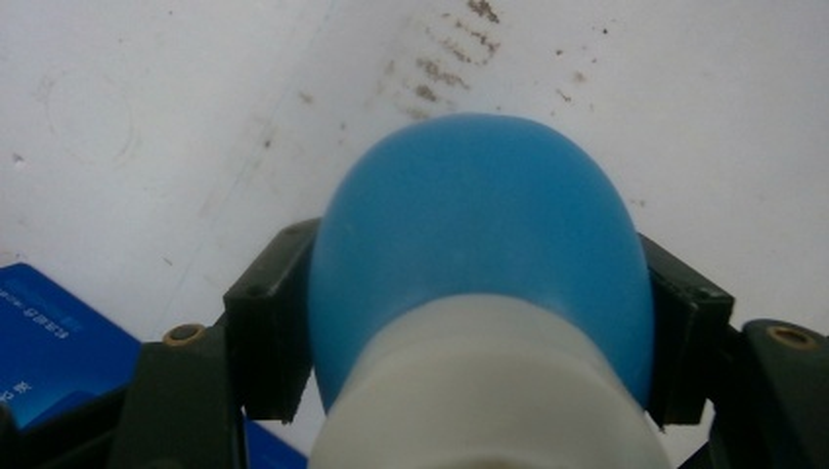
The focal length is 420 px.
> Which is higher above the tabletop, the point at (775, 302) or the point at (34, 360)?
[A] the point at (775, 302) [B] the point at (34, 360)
[B]
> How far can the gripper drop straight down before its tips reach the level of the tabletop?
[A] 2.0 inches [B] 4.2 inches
[B]
